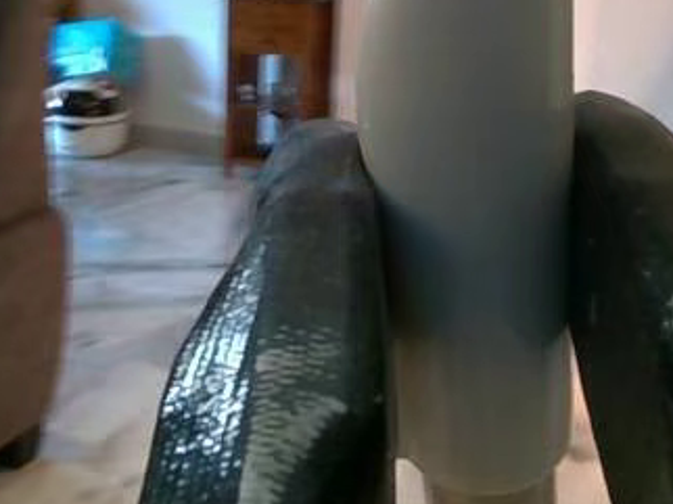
1. Pixel x=416, y=375 is how far from pixel x=475, y=387? In m, please.
0.006
2. How far does the camera sit from pixel x=475, y=387? In m, please.
0.092
3. Need depth of pixel x=450, y=275 from the camera. In m, please.
0.084
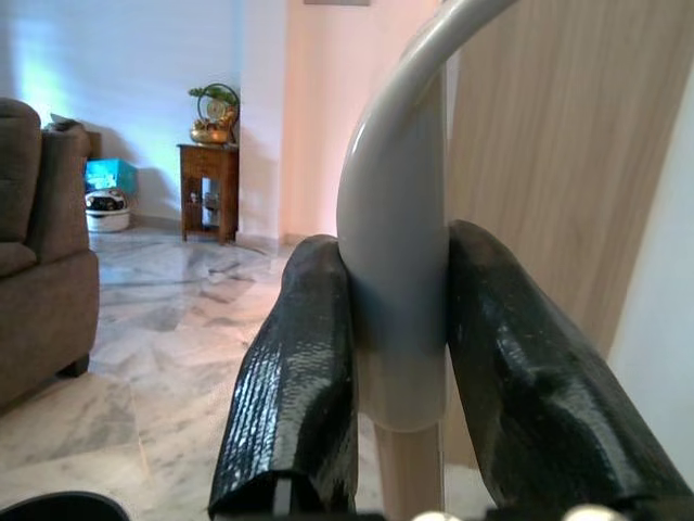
4. Pixel x=384, y=170 is how far from pixel x=393, y=228? In m, please.
0.010
5. How far does the camera sit from pixel x=607, y=99? In m, please.
0.889
6. Need depth of pixel x=429, y=452 from the camera. In m, please.
0.105
